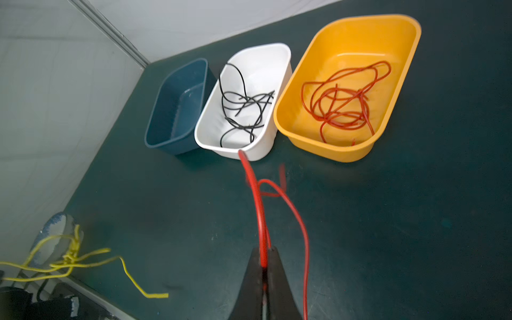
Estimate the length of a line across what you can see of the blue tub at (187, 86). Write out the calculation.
True span ≈ 25.4 cm
Edge pixels: (168, 152), (193, 60)
Span in the image = sqrt((193 - 168)^2 + (152 - 60)^2) = 95 px
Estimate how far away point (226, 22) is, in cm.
59.2
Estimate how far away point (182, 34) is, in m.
0.66
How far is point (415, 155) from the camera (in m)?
0.25
